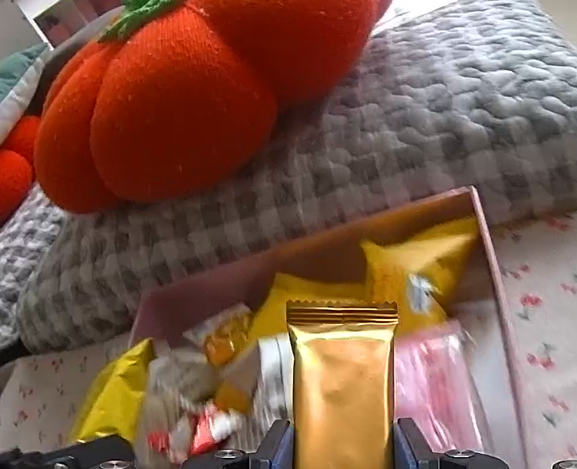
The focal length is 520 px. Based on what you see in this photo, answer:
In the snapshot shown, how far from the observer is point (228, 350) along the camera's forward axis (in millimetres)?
312

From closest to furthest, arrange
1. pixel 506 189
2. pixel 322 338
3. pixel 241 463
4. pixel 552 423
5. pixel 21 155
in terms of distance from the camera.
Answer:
pixel 241 463 → pixel 322 338 → pixel 552 423 → pixel 506 189 → pixel 21 155

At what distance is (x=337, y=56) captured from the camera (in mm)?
350

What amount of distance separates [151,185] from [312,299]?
0.475ft

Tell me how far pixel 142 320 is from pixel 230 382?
0.150 m

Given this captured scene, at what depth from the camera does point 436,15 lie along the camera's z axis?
45.5cm

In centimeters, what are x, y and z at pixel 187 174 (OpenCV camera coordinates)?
(-7.0, -4.3, 35.8)

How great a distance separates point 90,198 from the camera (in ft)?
1.357

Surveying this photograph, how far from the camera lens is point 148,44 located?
1.174ft

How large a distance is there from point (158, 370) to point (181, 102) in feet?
0.554

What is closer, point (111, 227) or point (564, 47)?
point (564, 47)

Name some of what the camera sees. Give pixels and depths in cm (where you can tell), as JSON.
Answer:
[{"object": "big orange pumpkin cushion", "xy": [220, 61], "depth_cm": 32.9}, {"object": "gold foil bar", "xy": [342, 417], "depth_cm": 13.4}, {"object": "pink box", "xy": [497, 364]}]

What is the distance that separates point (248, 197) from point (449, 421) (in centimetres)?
24.1

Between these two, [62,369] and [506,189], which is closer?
[506,189]

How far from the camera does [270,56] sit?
1.094ft

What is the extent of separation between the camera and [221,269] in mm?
366

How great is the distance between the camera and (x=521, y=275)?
0.291m

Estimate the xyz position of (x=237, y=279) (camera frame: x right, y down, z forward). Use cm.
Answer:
(-3.6, 3.1, 36.5)
